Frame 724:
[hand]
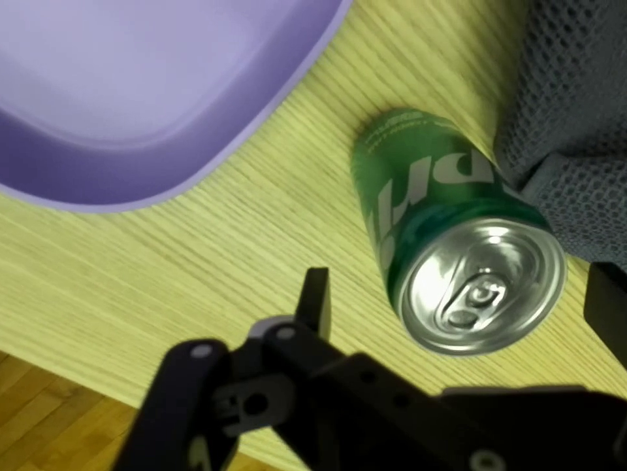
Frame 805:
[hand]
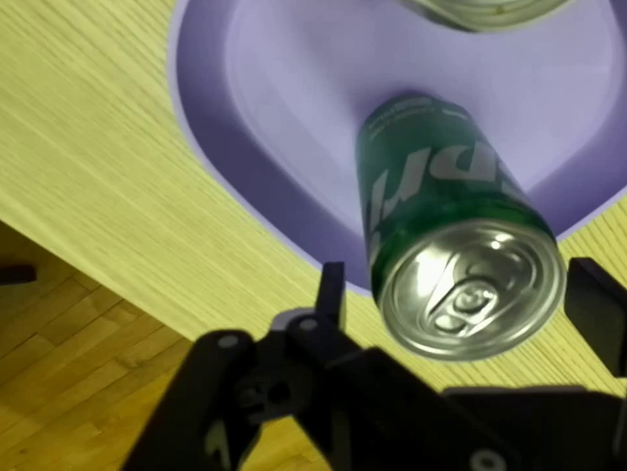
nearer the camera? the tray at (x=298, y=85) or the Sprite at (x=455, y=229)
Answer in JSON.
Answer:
{"value": "Sprite"}
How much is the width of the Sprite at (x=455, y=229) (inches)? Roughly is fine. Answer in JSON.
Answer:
{"value_in": 2}
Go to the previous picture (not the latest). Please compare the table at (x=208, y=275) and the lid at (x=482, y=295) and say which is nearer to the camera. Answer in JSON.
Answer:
{"value": "lid"}
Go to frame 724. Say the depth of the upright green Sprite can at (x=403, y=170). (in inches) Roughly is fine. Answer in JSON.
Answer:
{"value_in": 7}
